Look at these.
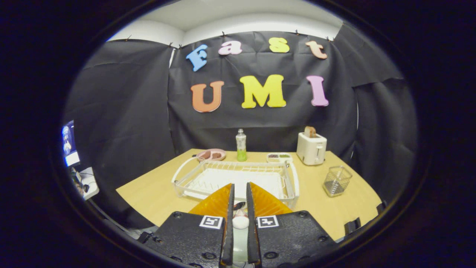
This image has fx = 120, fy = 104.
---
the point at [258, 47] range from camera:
0.779 m
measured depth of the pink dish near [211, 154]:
0.808 m
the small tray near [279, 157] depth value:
0.691 m
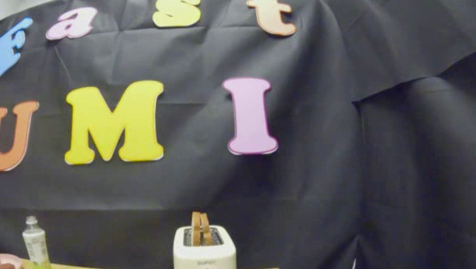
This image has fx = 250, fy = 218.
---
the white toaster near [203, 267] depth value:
0.368 m
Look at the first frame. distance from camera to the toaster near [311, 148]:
0.536 m
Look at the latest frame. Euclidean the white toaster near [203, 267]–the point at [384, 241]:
0.583 m
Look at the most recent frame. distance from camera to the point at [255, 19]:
0.952 m
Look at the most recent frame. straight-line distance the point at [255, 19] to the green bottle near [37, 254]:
1.175 m
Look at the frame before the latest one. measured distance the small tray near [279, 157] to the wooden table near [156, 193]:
0.680 m
